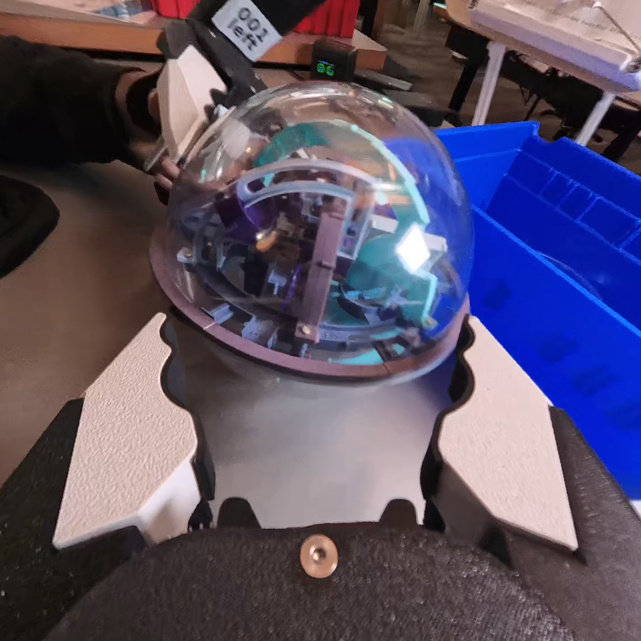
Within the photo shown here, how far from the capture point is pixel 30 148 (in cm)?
30.1

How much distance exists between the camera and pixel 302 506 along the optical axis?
0.170m

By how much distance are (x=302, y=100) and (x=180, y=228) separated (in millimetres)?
68

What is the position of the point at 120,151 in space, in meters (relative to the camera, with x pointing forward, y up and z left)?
(0.298, 0.154, 0.183)

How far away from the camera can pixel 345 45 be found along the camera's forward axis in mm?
581

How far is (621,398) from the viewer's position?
167 mm

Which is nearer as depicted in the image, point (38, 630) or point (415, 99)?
point (38, 630)

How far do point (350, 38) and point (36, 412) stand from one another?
87.8 cm

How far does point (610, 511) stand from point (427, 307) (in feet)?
0.255

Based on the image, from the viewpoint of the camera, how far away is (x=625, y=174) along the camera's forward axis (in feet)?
0.949

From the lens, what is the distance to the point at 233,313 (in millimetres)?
118

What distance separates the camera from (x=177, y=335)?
0.226 meters

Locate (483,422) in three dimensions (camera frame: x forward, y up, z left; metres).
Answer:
(0.076, -0.025, -0.039)

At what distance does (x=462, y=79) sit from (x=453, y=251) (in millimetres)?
2562

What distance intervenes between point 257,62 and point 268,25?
505 millimetres

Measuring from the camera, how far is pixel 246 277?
11.9cm

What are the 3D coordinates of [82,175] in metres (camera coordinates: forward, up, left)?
(0.325, 0.144, 0.239)

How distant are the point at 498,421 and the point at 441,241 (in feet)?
0.234

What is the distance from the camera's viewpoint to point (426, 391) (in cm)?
22.9
